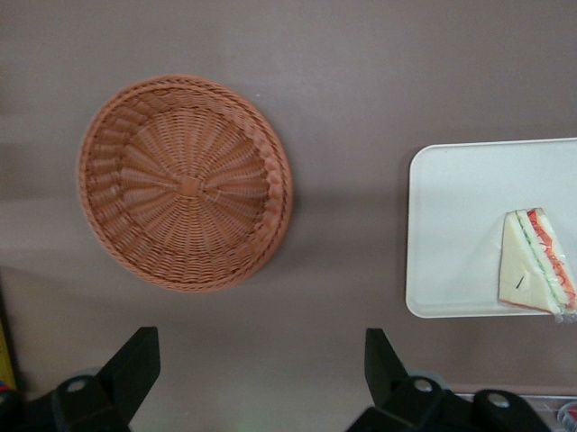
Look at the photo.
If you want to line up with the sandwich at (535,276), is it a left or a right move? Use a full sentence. Compared with the jaws, the sandwich at (535,276) is off to the right.
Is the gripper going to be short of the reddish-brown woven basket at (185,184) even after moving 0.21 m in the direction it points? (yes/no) Yes.
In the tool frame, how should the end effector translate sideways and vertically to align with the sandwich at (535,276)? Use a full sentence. To line the gripper up with the sandwich at (535,276) in its own frame, it should move 0.336 m to the right and 0.069 m down.
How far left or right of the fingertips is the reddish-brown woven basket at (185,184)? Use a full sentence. The side-to-side move that centers the gripper on the reddish-brown woven basket at (185,184) is 0.138 m to the left.
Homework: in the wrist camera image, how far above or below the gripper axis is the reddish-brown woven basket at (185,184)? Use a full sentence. Seen from the wrist camera, the reddish-brown woven basket at (185,184) sits off the gripper axis vertically, at 0.048 m up.
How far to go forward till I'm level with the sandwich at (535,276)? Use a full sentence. The fingertips would come level with the sandwich at (535,276) after a forward move of 0.283 m.
